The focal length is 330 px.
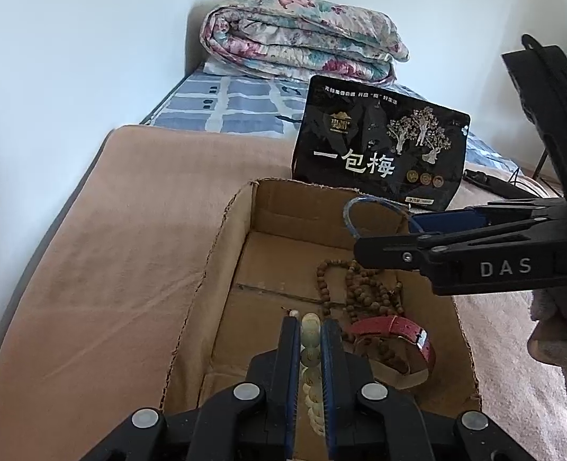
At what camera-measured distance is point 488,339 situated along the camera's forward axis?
0.857 feet

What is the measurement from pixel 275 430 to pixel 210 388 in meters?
0.15

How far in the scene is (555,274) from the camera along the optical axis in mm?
91

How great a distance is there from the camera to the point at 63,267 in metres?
0.26

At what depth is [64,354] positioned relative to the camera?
0.643ft

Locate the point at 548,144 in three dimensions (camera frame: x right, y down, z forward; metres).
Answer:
(0.108, -0.037, 0.098)

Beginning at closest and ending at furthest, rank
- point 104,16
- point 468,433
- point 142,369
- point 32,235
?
point 468,433 → point 142,369 → point 32,235 → point 104,16

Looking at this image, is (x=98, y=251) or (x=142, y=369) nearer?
(x=142, y=369)

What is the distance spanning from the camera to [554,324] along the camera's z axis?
0.400 ft

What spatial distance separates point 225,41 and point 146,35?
0.46 m

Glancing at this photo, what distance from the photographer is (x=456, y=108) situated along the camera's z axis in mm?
1667

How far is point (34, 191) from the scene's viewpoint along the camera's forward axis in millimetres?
273

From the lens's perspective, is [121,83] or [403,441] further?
[121,83]

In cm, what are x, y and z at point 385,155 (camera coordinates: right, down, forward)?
(13.4, -10.0, 41.1)

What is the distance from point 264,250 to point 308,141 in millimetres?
160

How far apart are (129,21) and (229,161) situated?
33.1cm

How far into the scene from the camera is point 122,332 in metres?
0.22
